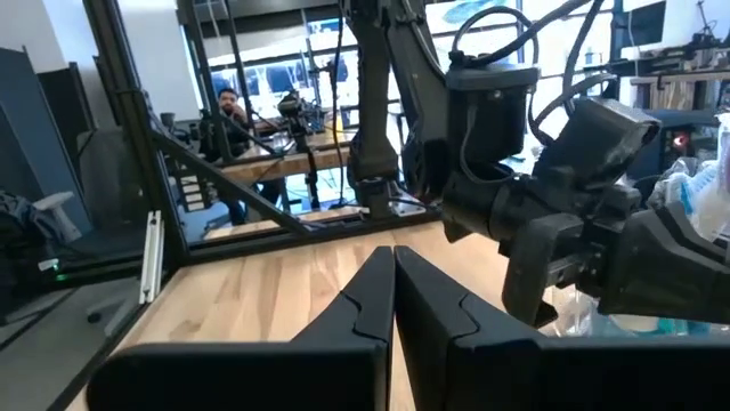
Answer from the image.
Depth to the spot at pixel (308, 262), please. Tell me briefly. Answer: It's roughly 58 cm from the lens.
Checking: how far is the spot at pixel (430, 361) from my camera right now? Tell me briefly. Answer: That's 7 cm.
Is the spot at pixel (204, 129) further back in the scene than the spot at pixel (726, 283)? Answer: Yes.
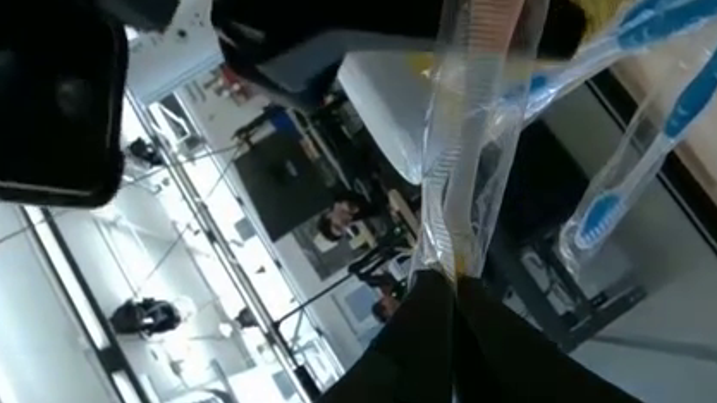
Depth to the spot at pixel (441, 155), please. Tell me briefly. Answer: It's roughly 12 cm from the lens.
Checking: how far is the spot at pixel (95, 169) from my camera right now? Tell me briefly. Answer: That's 12 cm.
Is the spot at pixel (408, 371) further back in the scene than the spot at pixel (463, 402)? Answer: No.
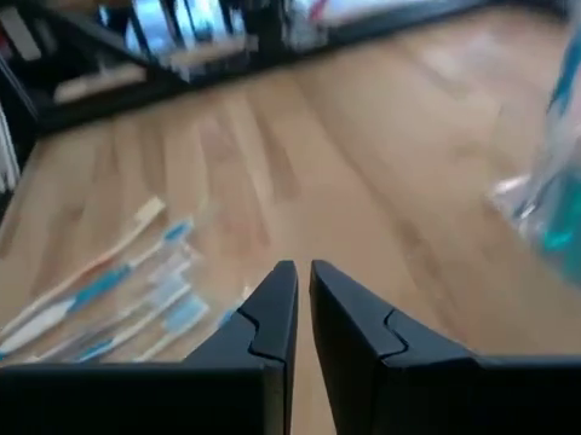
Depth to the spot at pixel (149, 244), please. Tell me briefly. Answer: It's roughly 34 cm from the lens.
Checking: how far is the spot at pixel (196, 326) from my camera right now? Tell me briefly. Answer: That's 28 cm.
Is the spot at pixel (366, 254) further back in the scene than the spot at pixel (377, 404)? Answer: Yes.
